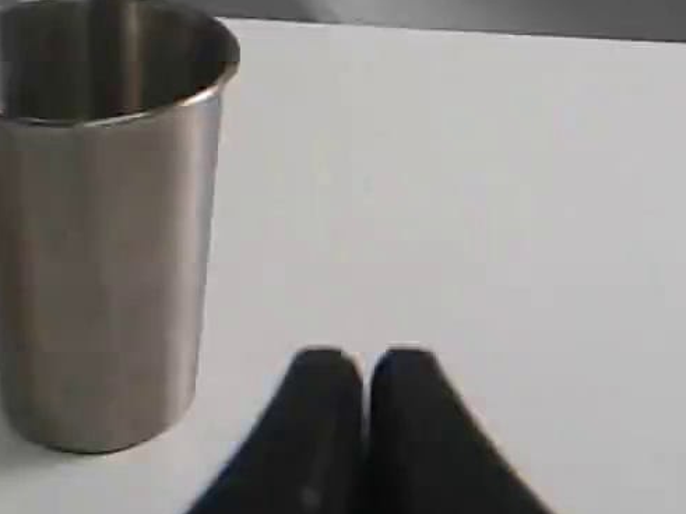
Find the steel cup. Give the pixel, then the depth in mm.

81,222, 337mm

